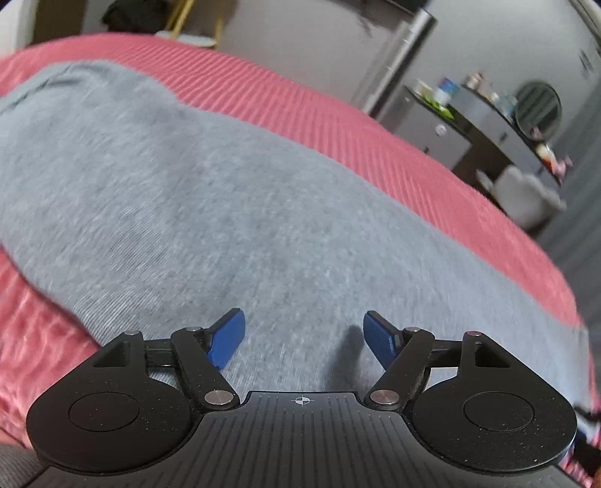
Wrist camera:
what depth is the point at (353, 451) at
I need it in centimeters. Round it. 5 centimeters
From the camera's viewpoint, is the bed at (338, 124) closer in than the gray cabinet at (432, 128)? Yes
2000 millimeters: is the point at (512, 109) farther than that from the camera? No
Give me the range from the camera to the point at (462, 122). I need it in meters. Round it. 1.27 meters
